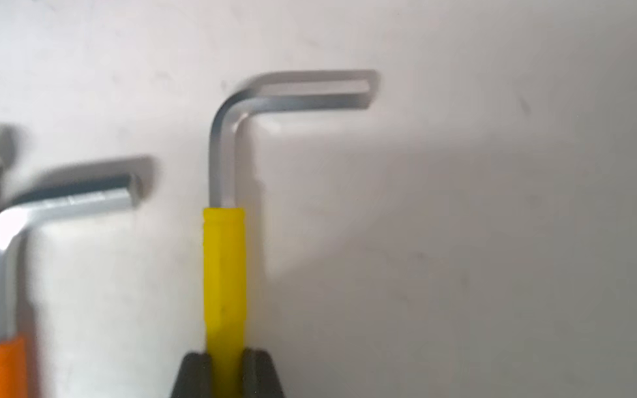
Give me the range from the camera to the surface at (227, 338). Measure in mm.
Depth: 92 mm.
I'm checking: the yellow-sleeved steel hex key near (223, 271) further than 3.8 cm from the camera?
Yes
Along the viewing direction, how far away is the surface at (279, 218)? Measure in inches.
Maybe 4.0 in.
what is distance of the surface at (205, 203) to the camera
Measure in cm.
Close to 10.1 cm.
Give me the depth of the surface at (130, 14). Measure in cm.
Looks like 9.8 cm.
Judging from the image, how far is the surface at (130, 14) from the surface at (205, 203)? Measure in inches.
Somewhere around 1.9 in.
